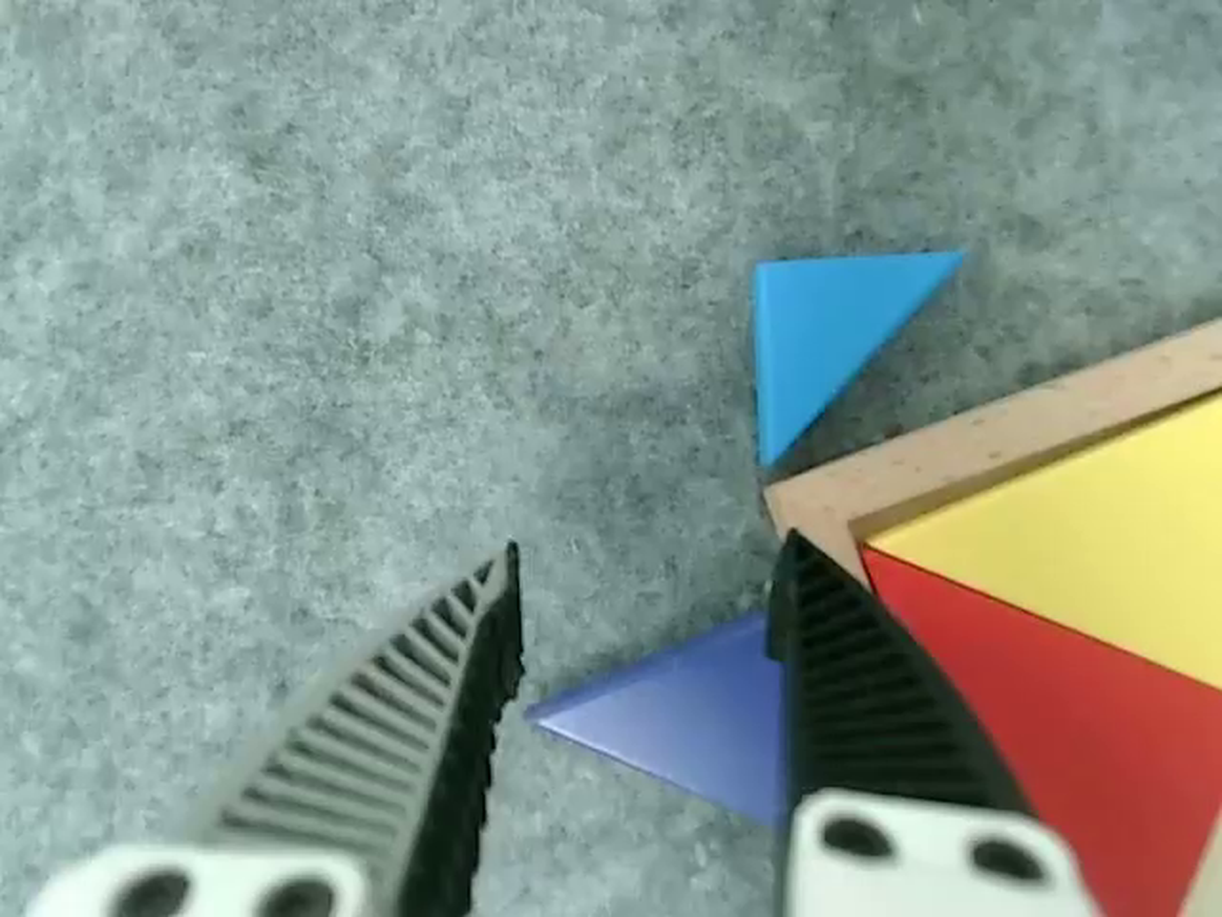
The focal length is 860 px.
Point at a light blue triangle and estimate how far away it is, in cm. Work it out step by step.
Position in the image: (825, 310)
Edge pixels: (762, 264), (865, 361)
Apparent size = sqrt((865 - 762)^2 + (361 - 264)^2) = 141 px
Physical size: about 2.4 cm
Distance from the camera = focal length * physical size / apparent size = 860 * 2.4 / 141 = 14.6 cm
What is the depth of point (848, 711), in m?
0.095
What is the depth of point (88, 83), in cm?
17.1
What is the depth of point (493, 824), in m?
0.159
